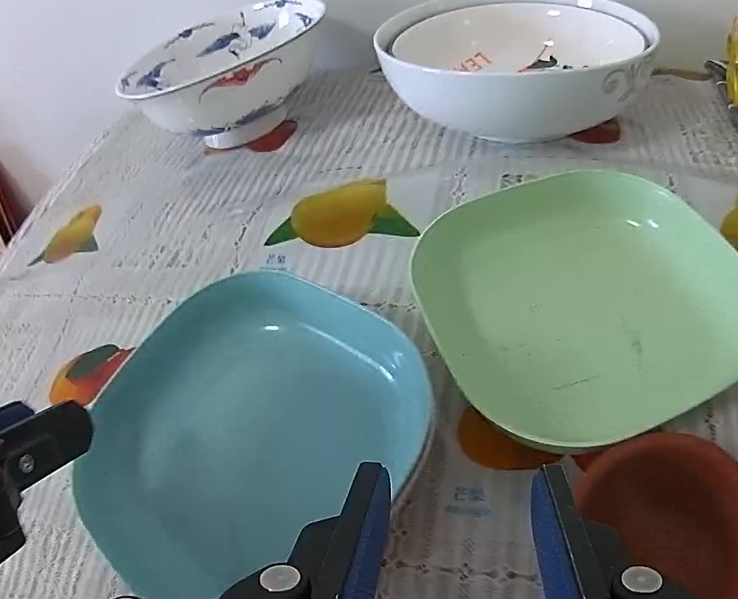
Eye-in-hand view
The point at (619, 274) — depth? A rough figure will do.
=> around 24 centimeters
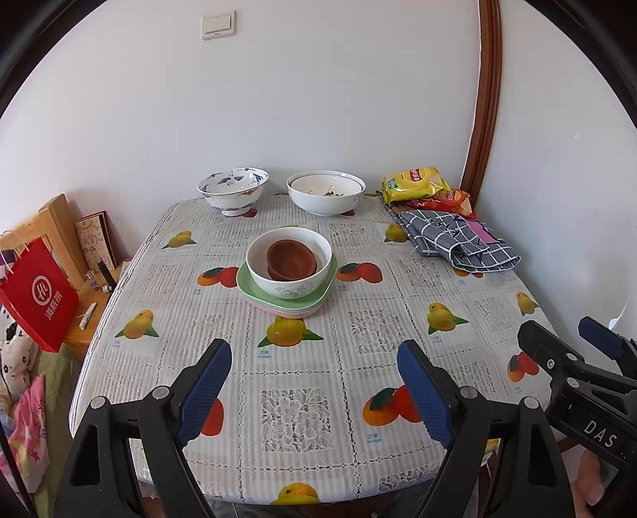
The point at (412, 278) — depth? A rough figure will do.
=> around 42 centimeters
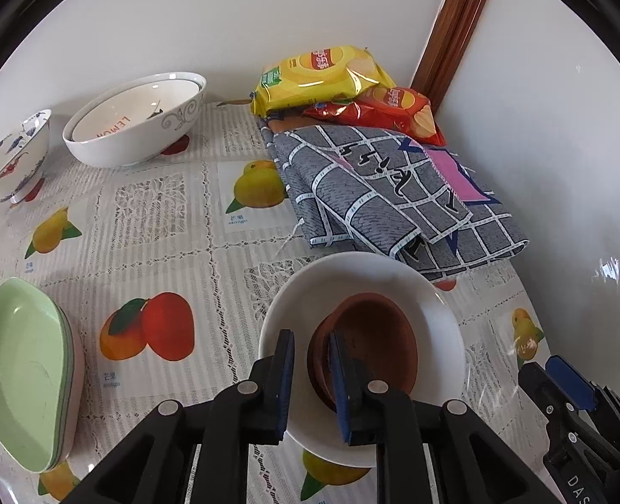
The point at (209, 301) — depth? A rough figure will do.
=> around 18 centimeters
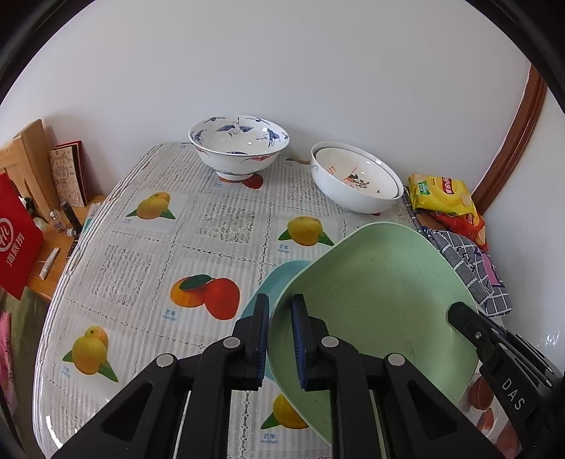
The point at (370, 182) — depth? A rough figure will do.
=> around 44 centimeters
